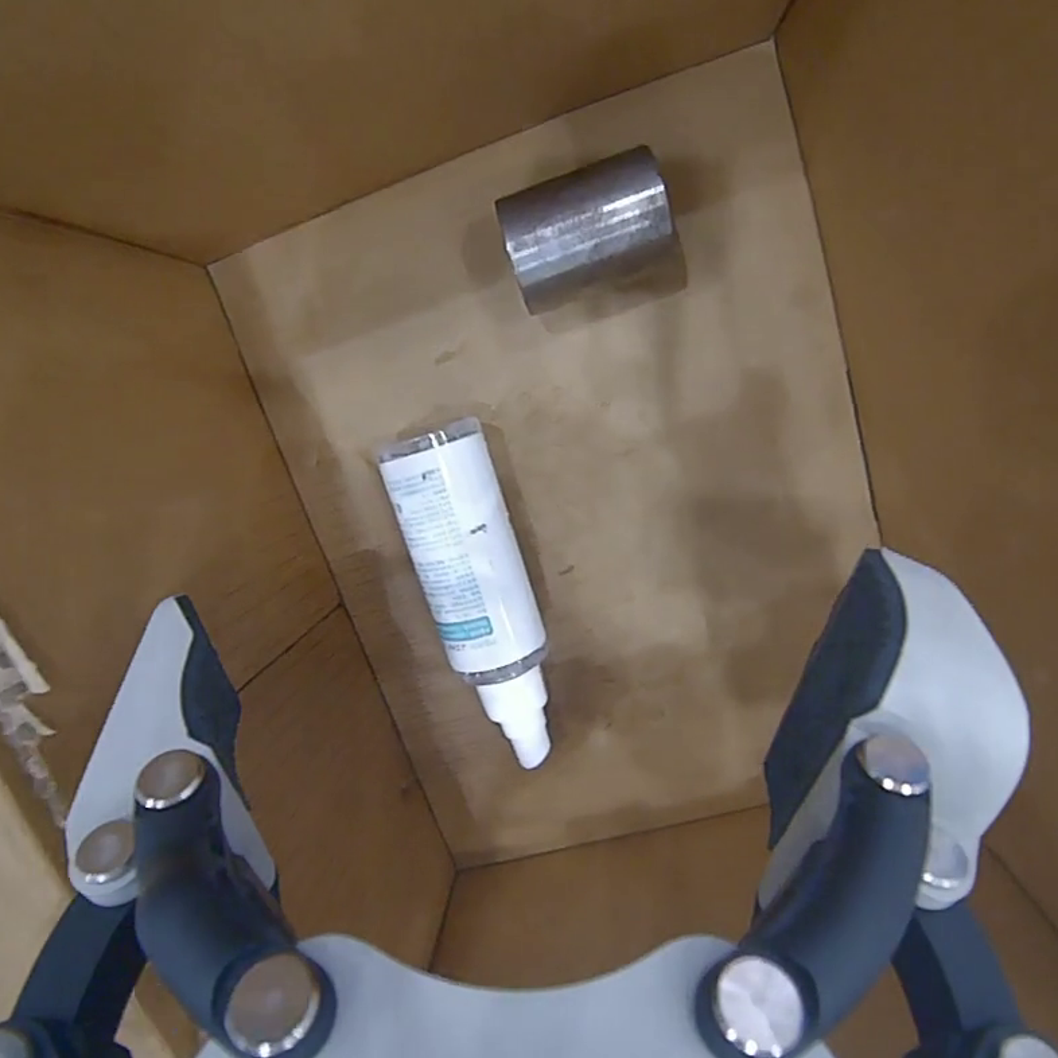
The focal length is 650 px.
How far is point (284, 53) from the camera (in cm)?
13.6
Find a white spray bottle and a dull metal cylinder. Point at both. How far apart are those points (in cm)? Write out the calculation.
White spray bottle: at (471, 561), depth ≈ 23.2 cm
Dull metal cylinder: at (594, 228), depth ≈ 19.9 cm
Offset across the image ≈ 11.3 cm
Depth offset = 23.2 − 19.9 = 3.3 cm
Distance = √(offset across the image² + depth offset²) = √(11.3² + 3.3²) = 11.8 cm
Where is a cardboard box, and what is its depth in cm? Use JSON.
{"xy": [41, 391], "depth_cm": 15.9}
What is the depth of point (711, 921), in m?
0.246
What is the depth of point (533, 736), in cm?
26.1
